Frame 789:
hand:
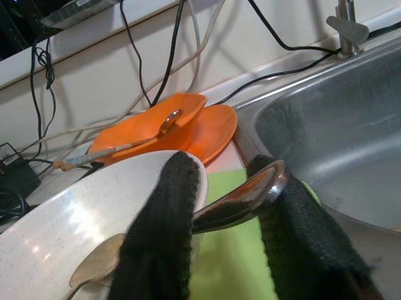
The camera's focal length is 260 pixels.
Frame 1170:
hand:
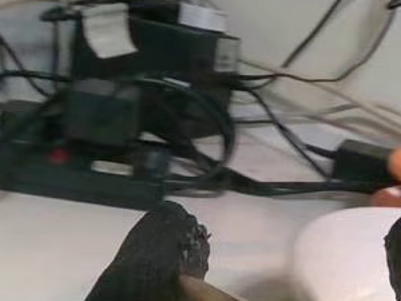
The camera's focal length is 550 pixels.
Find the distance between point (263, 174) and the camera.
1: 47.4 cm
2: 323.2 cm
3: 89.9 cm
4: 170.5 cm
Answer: 1
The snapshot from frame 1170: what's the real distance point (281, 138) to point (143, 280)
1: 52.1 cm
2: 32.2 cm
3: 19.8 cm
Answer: 1
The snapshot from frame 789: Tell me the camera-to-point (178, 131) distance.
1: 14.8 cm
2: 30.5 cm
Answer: 2
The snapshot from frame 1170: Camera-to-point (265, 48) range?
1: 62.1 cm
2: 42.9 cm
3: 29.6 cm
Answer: 1
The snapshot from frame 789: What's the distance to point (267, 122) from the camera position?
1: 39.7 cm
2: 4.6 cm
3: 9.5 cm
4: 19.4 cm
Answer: 1
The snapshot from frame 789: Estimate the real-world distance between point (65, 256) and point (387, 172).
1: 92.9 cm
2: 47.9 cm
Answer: 2
